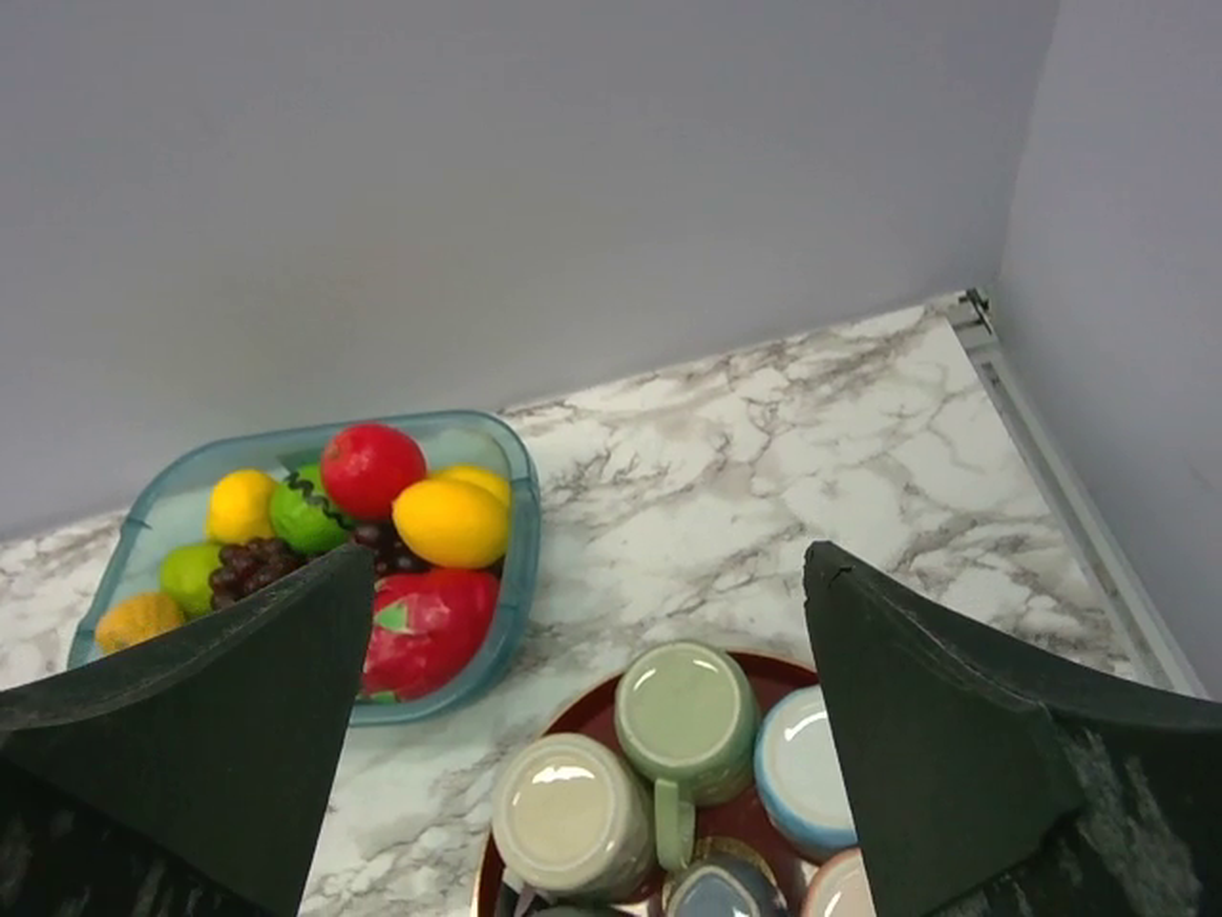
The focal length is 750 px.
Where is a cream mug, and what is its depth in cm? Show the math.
Location: (560, 812)
Opposite edges: (493, 817), (652, 817)
Apparent span = 652 - 493 = 159 px
Physical span: about 9.1 cm
Distance from the camera = focal length * physical span / apparent span = 750 * 9.1 / 159 = 42.9 cm
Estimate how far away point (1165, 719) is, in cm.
6.1
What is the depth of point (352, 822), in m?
0.534
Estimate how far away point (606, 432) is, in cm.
67.0
